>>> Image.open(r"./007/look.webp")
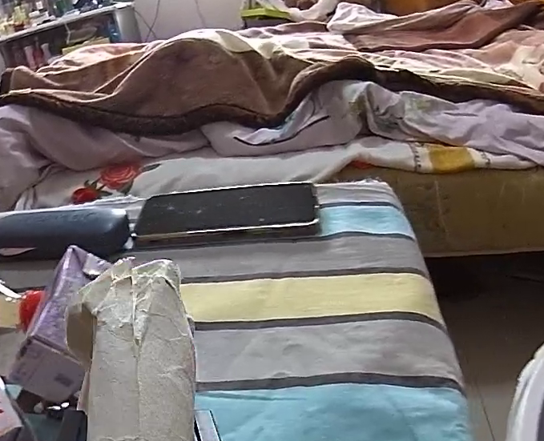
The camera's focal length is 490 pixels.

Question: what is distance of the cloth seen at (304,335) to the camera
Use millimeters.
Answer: 288

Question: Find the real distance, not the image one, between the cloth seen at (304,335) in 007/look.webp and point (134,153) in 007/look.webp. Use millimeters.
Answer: 676

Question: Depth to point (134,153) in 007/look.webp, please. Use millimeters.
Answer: 879

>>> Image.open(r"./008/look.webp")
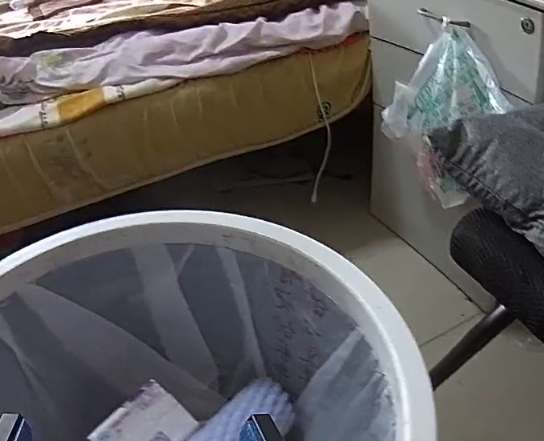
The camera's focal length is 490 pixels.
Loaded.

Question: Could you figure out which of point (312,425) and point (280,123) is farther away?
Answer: point (280,123)

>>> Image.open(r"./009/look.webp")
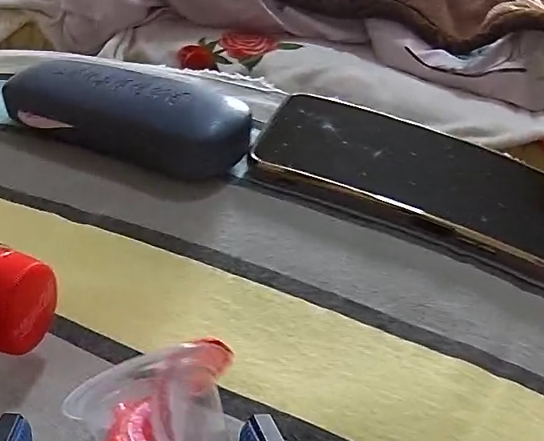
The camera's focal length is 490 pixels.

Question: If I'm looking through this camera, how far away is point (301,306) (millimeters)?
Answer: 170

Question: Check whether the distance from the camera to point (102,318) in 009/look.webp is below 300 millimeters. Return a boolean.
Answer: true

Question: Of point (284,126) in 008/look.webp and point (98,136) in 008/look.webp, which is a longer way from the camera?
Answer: point (284,126) in 008/look.webp

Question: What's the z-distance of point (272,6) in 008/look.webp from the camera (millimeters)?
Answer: 901

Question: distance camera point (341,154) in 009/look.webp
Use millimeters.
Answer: 236

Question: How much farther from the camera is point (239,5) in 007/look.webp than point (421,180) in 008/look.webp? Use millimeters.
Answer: 1856

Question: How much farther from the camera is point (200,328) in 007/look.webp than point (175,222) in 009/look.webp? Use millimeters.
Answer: 104

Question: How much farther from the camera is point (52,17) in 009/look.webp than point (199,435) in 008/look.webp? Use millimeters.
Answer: 414

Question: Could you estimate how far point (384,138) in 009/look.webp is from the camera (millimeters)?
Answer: 249

